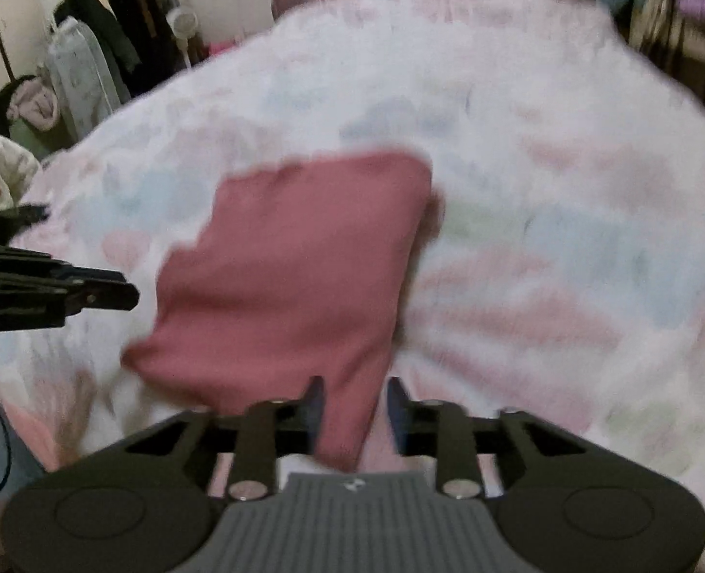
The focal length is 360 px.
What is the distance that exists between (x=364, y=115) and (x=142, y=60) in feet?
7.063

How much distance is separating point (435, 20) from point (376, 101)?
1.085 meters

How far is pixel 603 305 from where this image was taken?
0.231 meters

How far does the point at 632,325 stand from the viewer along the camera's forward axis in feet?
0.691

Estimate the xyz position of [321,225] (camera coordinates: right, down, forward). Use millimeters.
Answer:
(-24, -46, 275)

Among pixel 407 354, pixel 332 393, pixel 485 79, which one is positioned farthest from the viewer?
pixel 485 79

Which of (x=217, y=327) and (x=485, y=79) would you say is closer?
(x=217, y=327)

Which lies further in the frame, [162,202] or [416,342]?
[162,202]

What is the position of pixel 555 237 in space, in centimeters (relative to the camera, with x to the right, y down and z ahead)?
(18.3, -4.6, 29.4)

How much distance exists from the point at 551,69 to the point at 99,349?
969 millimetres

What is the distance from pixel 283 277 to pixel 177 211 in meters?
0.230

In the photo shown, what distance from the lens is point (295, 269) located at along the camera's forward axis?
0.252 metres

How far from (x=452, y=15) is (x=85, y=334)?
1658 mm

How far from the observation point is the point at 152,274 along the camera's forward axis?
31.0cm

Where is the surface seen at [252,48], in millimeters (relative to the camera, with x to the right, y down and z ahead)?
(-409, -979, 1234)

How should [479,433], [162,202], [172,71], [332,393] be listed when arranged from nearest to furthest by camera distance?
[479,433]
[332,393]
[162,202]
[172,71]

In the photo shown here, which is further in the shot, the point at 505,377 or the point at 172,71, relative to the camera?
the point at 172,71

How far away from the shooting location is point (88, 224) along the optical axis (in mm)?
403

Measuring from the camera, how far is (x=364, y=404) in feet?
0.667

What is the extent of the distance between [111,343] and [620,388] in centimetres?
38.4

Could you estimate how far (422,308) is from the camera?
255mm

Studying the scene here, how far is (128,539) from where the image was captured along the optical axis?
0.037 meters

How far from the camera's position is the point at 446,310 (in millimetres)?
252
